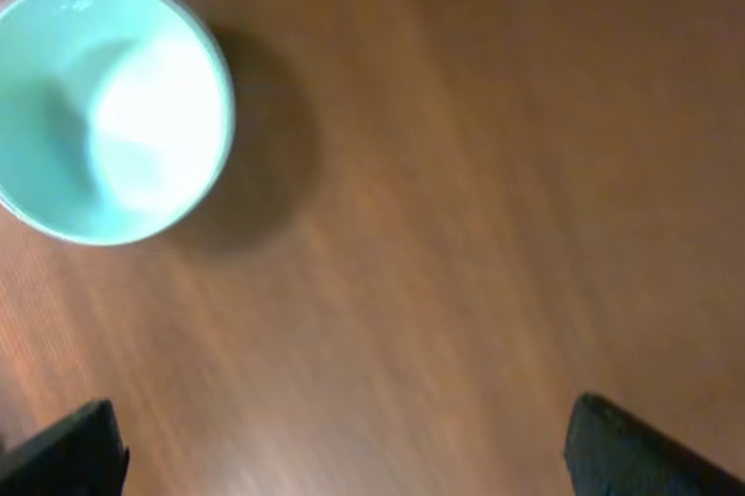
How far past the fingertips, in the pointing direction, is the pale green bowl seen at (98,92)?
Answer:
0.225 m.
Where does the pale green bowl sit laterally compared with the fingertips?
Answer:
0.135 m left.
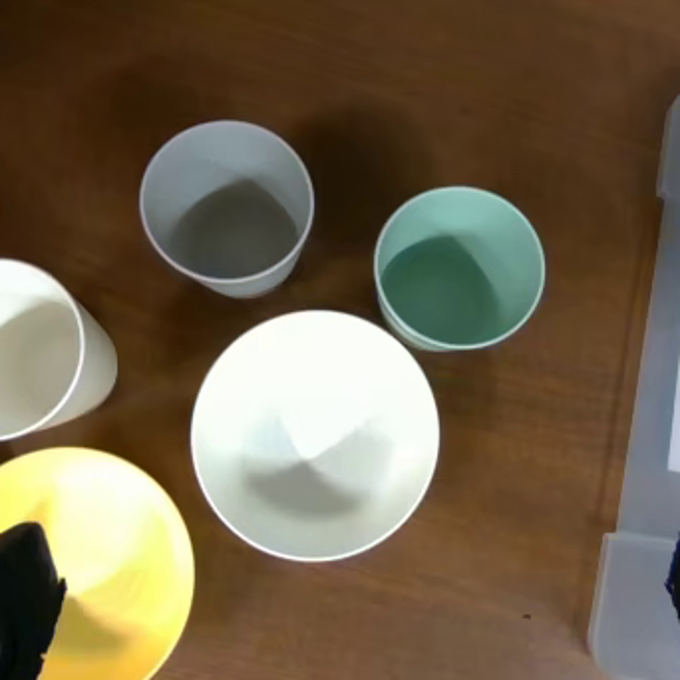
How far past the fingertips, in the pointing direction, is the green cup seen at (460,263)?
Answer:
0.278 m.
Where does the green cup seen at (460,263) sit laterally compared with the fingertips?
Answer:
0.050 m right.
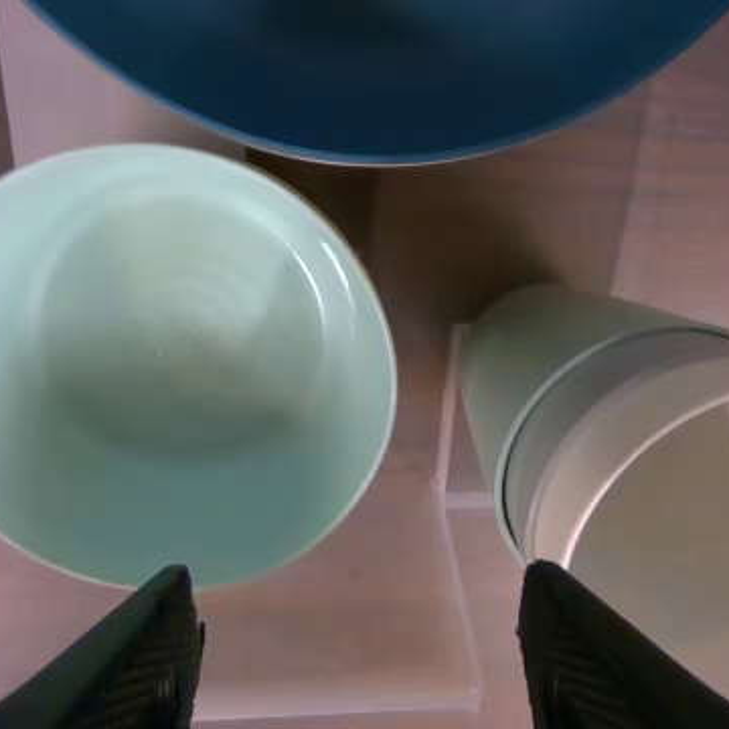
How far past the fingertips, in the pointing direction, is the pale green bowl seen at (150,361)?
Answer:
0.142 m.
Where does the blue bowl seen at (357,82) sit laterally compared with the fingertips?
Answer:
0.002 m left.
